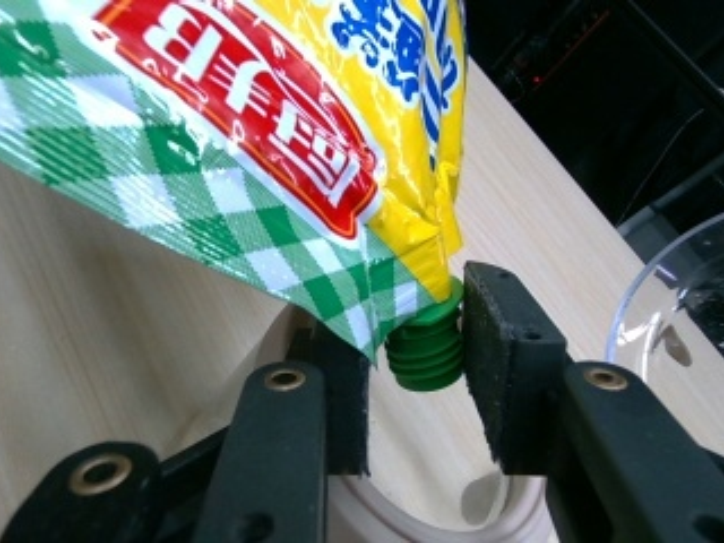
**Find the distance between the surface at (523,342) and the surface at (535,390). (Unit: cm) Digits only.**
0.8

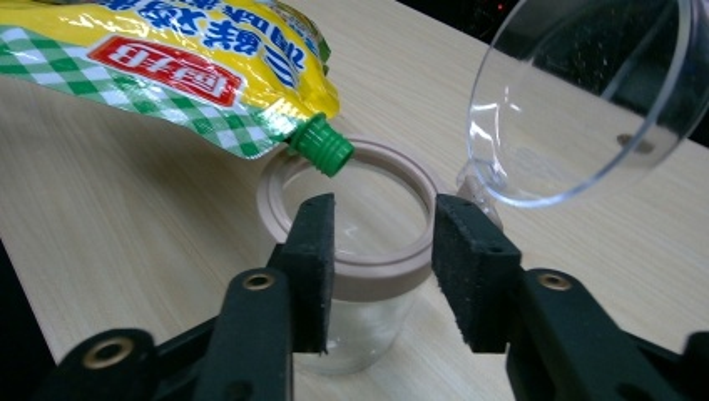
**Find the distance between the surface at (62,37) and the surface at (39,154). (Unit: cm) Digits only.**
17.8

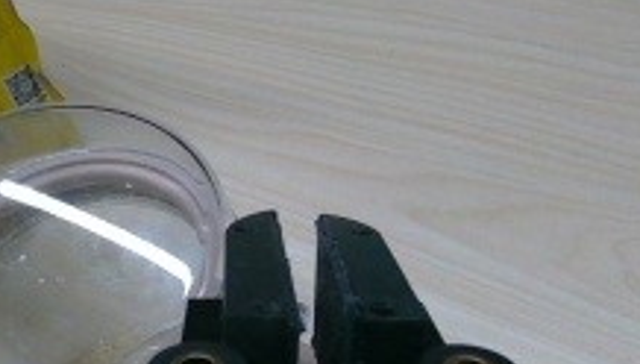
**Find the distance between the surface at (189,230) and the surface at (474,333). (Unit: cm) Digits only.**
12.4

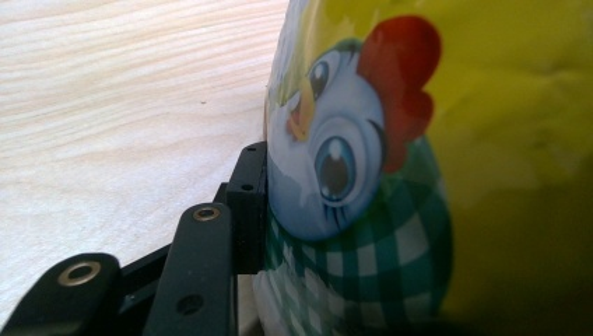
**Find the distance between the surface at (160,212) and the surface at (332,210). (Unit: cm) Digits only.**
7.9

